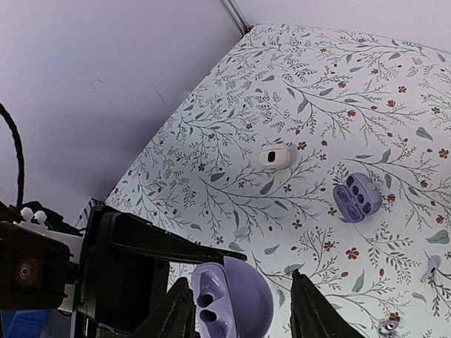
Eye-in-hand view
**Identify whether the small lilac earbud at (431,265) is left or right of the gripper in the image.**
right

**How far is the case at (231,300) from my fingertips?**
0.019 metres

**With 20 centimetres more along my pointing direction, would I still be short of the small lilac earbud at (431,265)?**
nope

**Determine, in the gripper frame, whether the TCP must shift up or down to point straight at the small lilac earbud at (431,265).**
down

